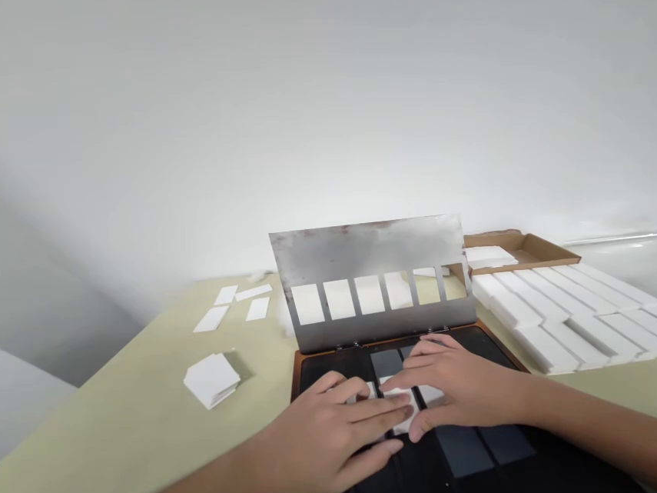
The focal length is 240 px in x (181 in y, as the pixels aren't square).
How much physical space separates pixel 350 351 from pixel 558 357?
0.291 meters

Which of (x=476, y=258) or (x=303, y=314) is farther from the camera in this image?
(x=476, y=258)

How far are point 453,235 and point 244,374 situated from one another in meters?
0.413

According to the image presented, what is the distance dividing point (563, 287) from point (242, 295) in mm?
654

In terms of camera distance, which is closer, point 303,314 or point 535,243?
point 303,314

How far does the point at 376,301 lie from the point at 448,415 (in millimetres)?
192

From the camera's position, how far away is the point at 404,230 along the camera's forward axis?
1.163ft

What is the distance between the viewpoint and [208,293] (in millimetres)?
627

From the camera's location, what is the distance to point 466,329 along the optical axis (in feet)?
1.174

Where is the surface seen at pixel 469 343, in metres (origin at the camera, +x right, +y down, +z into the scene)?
(0.218, 0.202, 0.334)

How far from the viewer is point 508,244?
0.564 metres

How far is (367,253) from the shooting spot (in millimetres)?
357

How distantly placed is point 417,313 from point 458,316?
0.231 feet

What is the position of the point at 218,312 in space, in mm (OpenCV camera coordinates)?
(-217, 180, 541)

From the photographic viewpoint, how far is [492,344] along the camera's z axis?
0.316 m

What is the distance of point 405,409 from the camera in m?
0.252

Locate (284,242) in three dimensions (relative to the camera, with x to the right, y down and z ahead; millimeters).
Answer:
(-59, -7, 359)

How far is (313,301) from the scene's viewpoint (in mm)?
363

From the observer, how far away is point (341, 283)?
36.2 cm

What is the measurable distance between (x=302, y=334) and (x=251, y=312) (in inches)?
7.72
